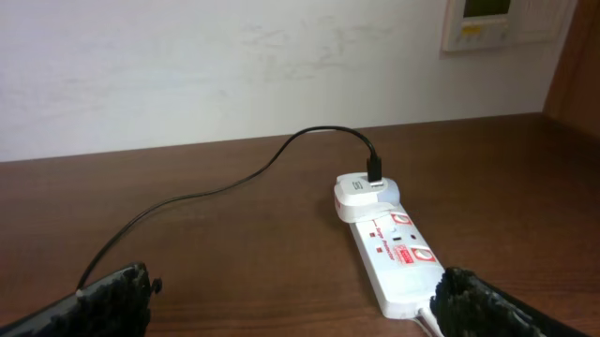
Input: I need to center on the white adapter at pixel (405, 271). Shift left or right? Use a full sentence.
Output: Compared with the jaws, the white adapter at pixel (405, 271) is off to the right.
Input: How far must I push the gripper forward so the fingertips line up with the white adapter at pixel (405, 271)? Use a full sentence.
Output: In the pointing direction, the distance still to close between the jaws and the white adapter at pixel (405, 271) is 13.5cm.
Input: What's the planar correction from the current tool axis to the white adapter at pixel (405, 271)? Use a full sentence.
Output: Aligning the claw with the white adapter at pixel (405, 271) in the gripper's own frame takes 9.4cm to the right and 12.3cm down.
